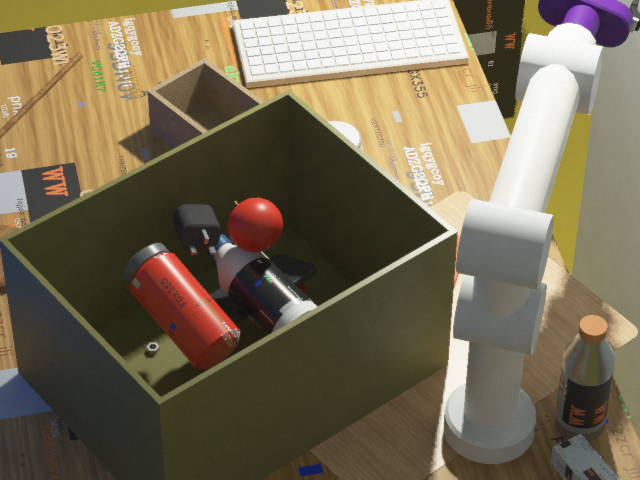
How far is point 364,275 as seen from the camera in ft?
8.353

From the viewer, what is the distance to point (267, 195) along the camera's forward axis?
2583 millimetres

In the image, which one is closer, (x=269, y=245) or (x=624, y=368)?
(x=269, y=245)

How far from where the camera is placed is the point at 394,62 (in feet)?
9.364

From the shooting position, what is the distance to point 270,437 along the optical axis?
2.333 metres

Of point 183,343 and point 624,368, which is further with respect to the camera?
point 624,368

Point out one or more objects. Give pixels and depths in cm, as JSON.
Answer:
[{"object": "bottle", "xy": [585, 381], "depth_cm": 233.9}, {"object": "plug", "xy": [197, 227], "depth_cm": 240.4}]

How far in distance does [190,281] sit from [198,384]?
0.688 ft

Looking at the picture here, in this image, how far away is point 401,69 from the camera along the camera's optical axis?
2858mm

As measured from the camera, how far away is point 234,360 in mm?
2202

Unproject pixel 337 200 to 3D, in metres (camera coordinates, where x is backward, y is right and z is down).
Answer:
(-2.515, 0.021, -0.046)

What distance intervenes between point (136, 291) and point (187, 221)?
0.101m

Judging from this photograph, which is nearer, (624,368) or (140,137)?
(140,137)

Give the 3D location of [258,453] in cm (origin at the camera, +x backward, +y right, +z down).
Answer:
(-233.6, -6.7, 23.3)

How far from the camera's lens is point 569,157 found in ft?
12.998

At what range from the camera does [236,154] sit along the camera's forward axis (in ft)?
8.194

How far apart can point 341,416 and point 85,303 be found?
329 mm

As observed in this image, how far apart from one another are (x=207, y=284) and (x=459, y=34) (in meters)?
0.563
